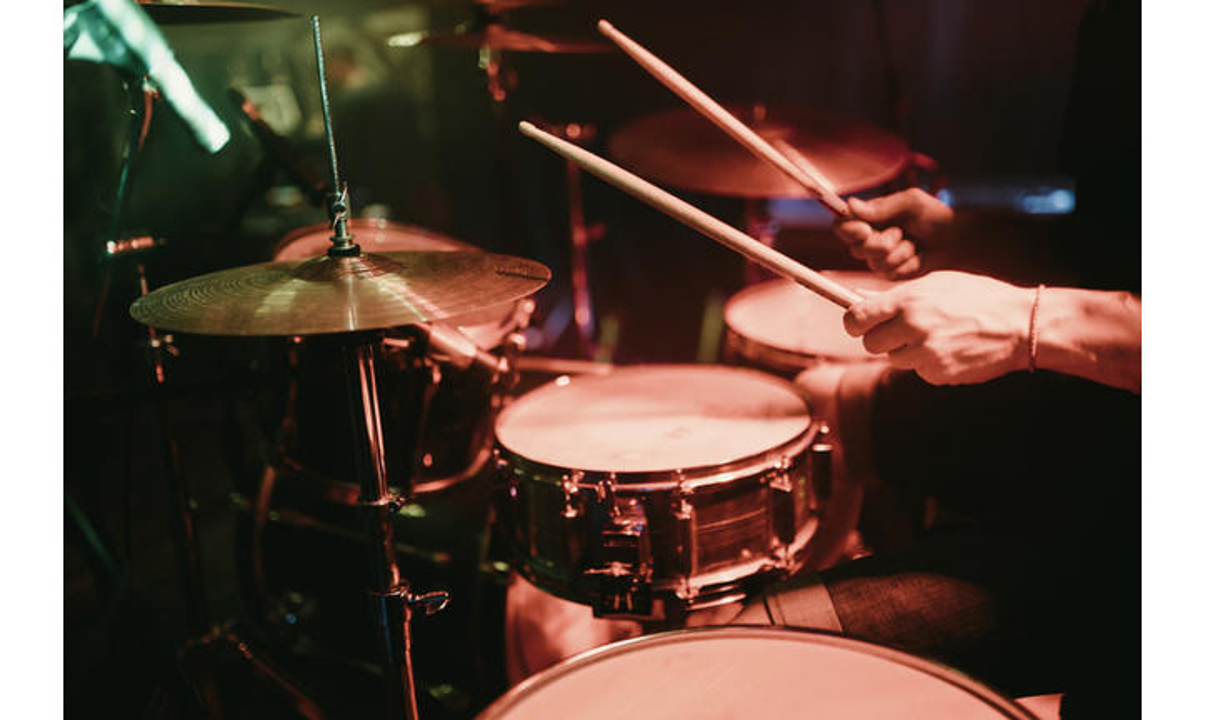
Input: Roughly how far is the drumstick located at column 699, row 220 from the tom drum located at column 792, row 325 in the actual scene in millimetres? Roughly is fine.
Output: roughly 600 millimetres
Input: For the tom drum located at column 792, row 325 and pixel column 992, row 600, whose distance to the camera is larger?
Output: It's the tom drum located at column 792, row 325.
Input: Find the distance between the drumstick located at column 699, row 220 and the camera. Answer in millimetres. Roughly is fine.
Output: About 806 millimetres.
